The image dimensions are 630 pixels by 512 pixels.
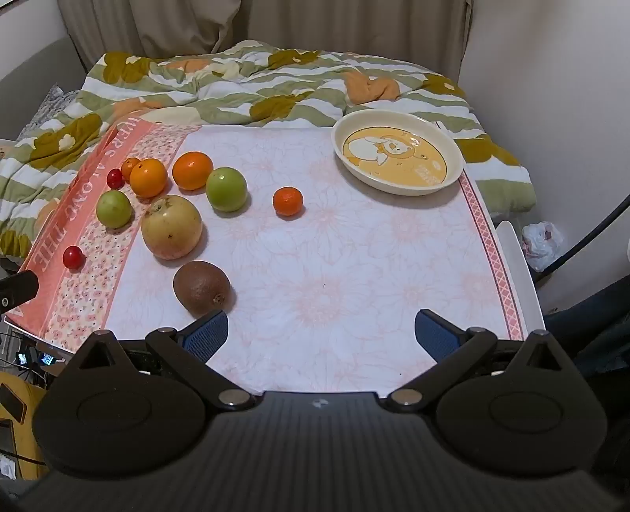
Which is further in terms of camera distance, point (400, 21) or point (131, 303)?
point (400, 21)

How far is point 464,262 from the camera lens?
1.069 ft

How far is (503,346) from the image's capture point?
77 millimetres

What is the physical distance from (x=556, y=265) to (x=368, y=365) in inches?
21.98

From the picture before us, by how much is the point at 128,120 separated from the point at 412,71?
3.632ft

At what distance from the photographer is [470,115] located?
2.832ft

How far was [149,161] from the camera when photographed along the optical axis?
1.153ft

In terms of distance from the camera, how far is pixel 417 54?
4.207 ft

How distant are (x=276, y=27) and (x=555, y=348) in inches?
63.34

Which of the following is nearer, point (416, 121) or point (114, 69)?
point (416, 121)

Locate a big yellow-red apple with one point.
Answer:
(171,227)

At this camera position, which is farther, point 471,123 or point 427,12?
point 427,12

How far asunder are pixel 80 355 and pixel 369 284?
0.907 feet

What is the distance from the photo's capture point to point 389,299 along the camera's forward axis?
0.30 meters

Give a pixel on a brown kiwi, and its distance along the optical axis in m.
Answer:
[202, 286], 0.258 m

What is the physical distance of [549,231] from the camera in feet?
2.23

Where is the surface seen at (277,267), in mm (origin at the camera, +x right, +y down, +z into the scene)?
(-44, 27, 315)

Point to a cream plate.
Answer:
[397, 151]

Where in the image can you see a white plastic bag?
(541,240)

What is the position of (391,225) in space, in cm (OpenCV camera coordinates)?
(9.0, -2.1, 35.5)

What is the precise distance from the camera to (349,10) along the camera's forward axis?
3.575 ft

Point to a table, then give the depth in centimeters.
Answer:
[512, 252], 30.5 centimeters
